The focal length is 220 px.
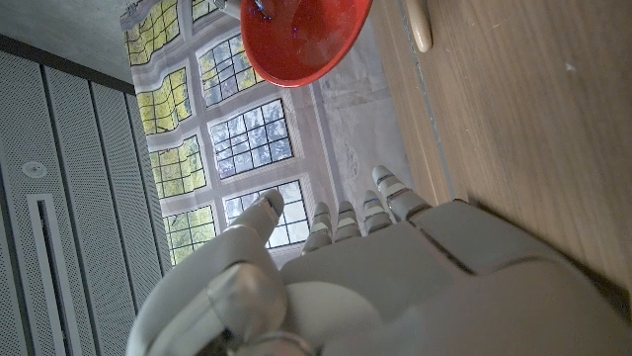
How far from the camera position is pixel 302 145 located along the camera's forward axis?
0.630 m

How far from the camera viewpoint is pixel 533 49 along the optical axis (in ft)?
0.443

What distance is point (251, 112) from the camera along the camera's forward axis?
0.672m

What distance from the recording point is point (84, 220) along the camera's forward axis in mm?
1096

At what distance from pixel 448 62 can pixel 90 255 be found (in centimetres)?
156.7

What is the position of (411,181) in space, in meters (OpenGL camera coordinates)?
(0.261, 0.006, -0.571)

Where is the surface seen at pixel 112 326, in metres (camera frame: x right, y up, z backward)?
(-0.988, -0.651, -1.092)

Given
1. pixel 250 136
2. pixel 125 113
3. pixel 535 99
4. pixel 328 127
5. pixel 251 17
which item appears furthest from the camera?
pixel 125 113

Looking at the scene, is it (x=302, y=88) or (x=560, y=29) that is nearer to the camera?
(x=560, y=29)

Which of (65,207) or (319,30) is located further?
(65,207)

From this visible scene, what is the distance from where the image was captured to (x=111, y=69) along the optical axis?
1.332m

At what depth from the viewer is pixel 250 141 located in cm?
67.3

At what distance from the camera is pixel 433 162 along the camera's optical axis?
15.19 inches

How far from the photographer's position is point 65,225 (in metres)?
1.029

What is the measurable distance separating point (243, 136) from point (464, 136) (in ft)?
1.916

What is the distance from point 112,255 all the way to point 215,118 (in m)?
1.024

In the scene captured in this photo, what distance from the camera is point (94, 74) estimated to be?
129.4 cm

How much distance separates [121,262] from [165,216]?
0.712 meters

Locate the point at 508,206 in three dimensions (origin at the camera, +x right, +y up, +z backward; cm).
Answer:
(18.1, -1.9, -20.2)

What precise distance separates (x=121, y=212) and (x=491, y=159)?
1633 millimetres

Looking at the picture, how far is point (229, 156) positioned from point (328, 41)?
522 mm

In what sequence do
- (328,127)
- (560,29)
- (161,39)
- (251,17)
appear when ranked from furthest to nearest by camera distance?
(161,39) → (328,127) → (251,17) → (560,29)
